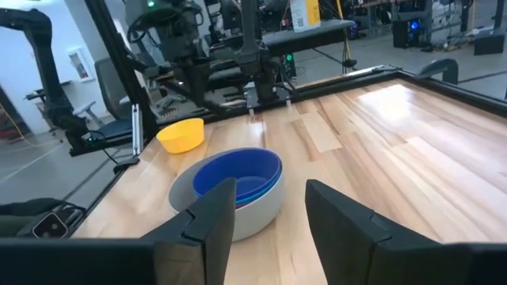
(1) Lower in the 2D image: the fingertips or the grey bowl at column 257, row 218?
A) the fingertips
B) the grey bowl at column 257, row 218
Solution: B
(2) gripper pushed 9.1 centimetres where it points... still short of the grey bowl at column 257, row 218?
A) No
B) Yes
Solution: B
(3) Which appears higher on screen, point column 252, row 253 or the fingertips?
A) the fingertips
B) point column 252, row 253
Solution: A
